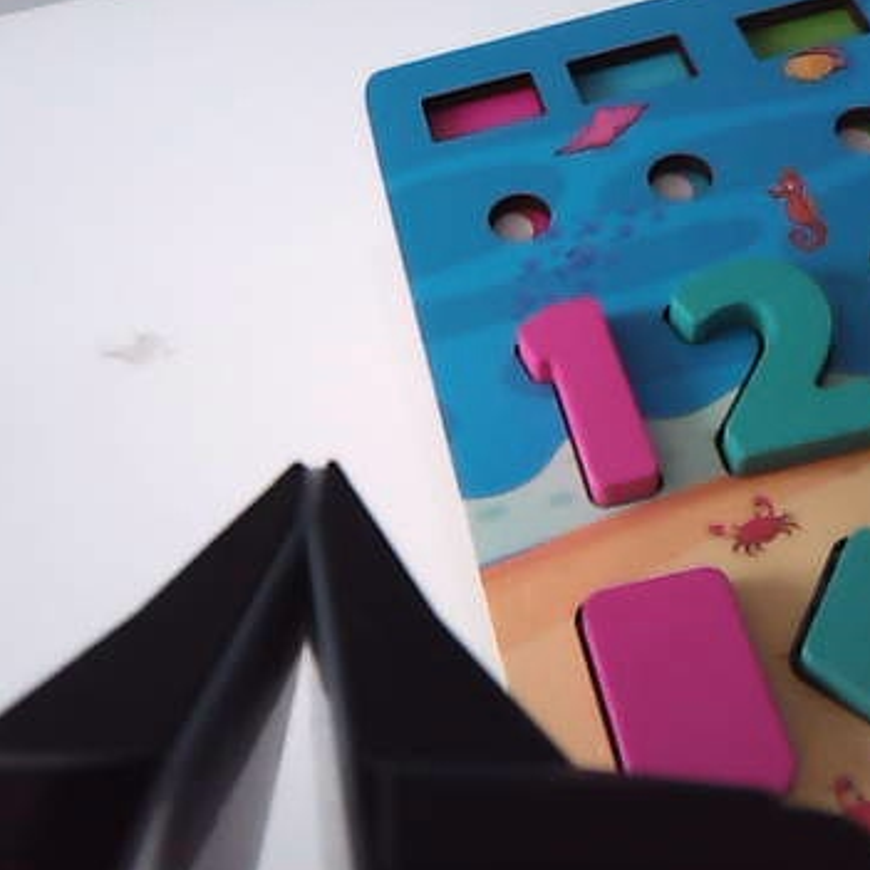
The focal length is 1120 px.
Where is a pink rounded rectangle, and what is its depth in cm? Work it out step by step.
Pixel: (687, 677)
Edge pixels: (606, 718), (765, 670)
Span in the image = √((765 − 606)² + (718 − 670)²) = 166 px
Actual span ≈ 2.4 cm
Distance from the camera = focal length × actual span / span in the image = 1120 × 2.4 / 166 = 16.2 cm
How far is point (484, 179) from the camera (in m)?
0.233
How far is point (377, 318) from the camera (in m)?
0.284
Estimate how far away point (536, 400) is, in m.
0.202
